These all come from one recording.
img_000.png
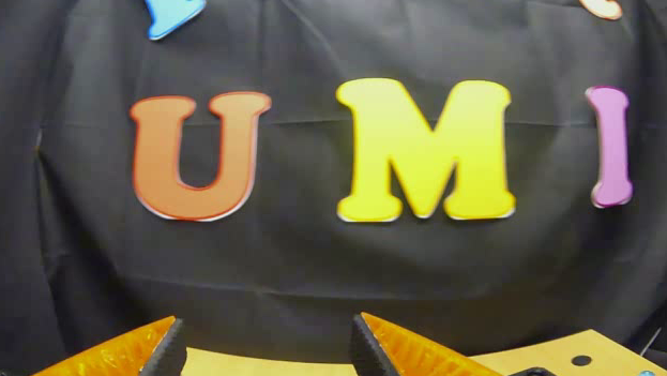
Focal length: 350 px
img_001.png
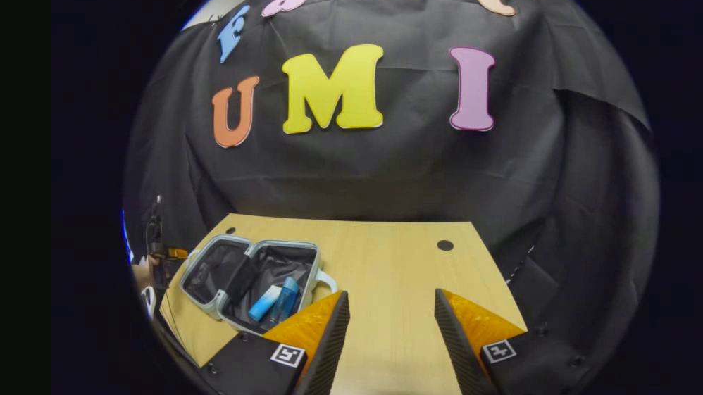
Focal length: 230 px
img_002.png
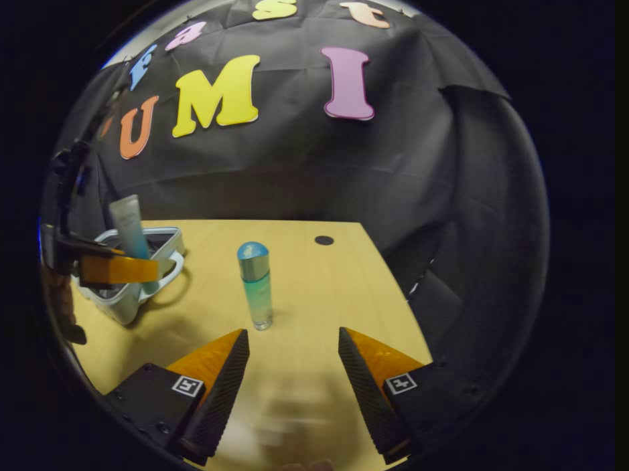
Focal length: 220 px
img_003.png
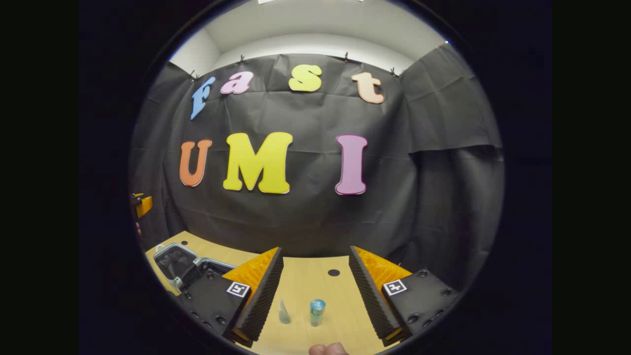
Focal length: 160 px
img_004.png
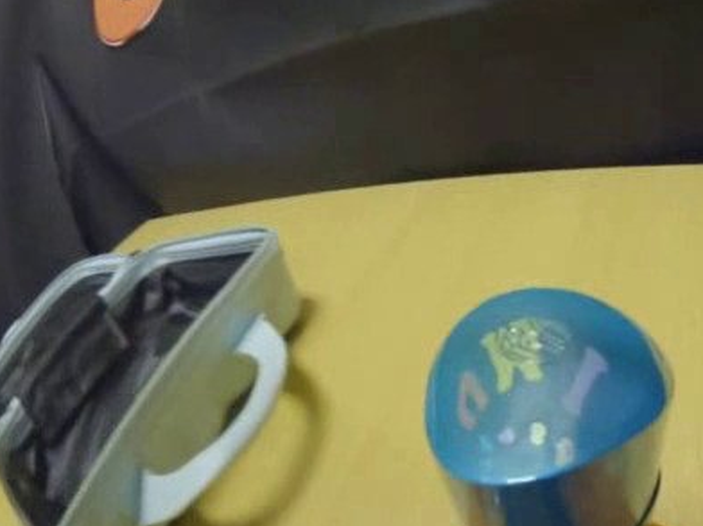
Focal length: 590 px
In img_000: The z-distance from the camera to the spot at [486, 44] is 23.7 inches.
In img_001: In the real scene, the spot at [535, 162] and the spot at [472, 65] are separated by 18.1 inches, point to point.
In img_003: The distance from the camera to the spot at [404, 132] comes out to 31.6 inches.
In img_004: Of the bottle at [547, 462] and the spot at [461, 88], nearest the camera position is the bottle at [547, 462].
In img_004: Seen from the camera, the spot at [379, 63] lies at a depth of 26.2 inches.
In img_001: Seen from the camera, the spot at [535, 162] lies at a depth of 25.5 inches.
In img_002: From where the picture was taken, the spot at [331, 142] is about 26.3 inches away.
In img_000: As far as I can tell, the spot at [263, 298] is 23.5 inches from the camera.
